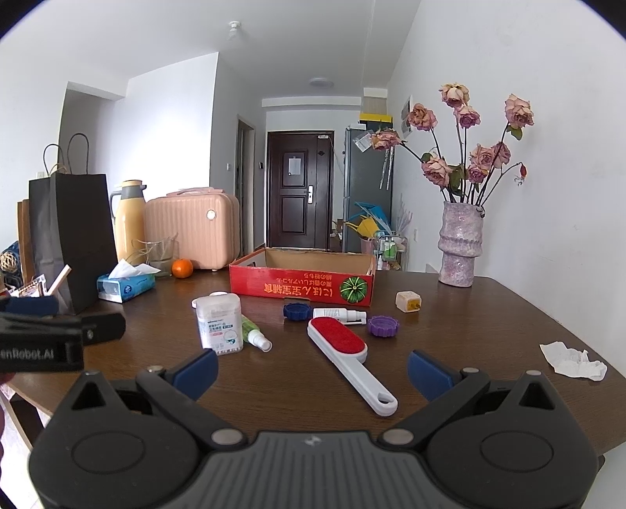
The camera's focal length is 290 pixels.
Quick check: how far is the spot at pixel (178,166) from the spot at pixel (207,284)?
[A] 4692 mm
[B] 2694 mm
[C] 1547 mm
[B] 2694 mm
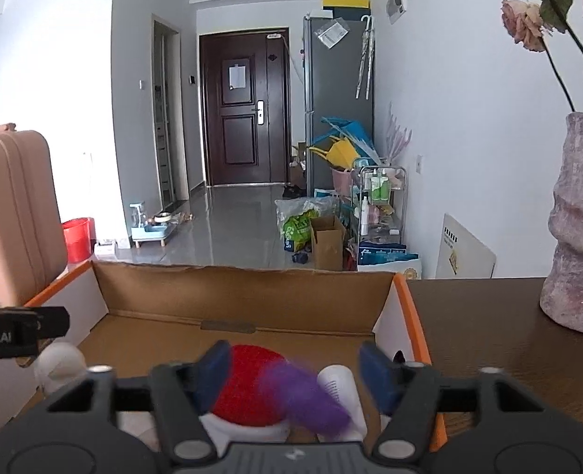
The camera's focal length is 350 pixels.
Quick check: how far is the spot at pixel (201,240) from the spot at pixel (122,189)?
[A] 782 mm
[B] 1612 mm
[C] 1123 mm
[A] 782 mm
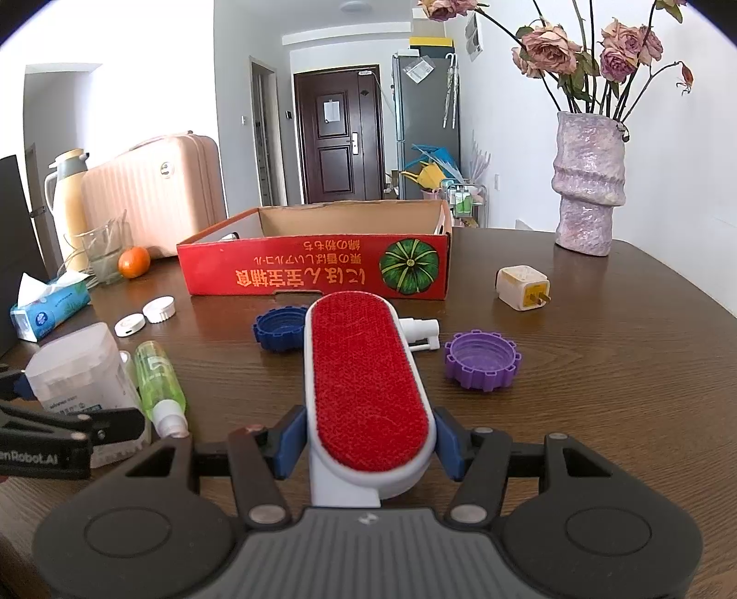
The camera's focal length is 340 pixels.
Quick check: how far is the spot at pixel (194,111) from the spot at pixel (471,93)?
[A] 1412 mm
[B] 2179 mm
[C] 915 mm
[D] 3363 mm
[B] 2179 mm
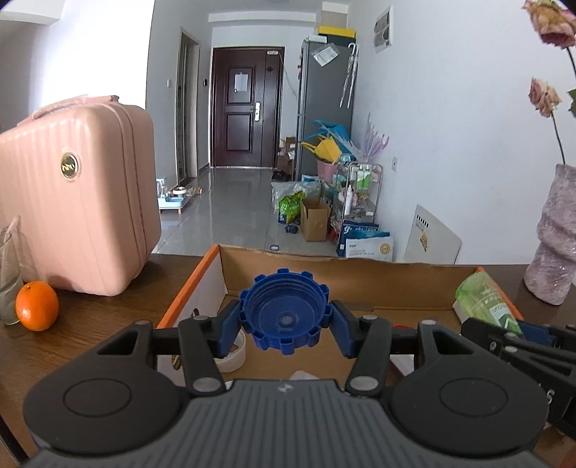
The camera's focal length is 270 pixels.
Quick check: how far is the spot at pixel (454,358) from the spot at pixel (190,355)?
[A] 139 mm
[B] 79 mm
[B] 79 mm
